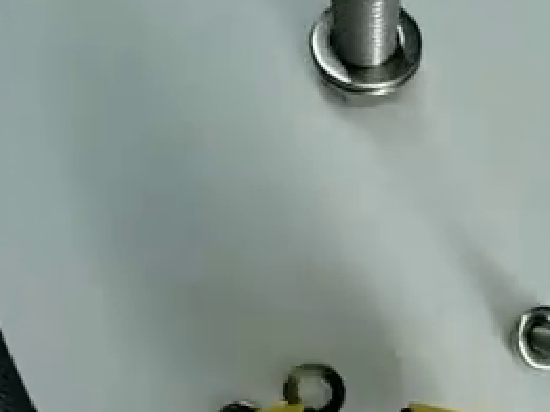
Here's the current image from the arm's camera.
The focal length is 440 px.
1. Does the camera see the surface at (381, 242) from a shorter distance than the surface at (118, 183)? (yes/no)
yes
2. Estimate the camera's range to the surface at (441, 89). Use inches.
~5.7 in
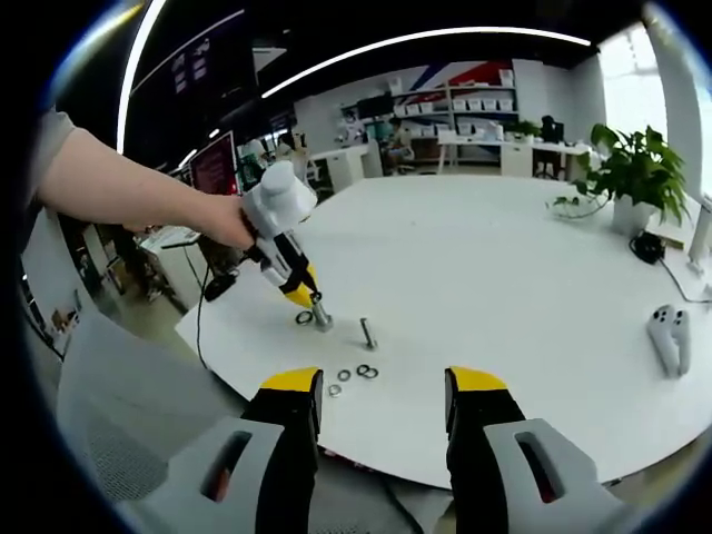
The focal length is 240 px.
3. Does the camera see the surface at (417, 98) from a shorter distance than the surface at (497, 338)? (yes/no)
no
4. Estimate the camera's range to the surface at (408, 379). Use inches.
~10.9 in
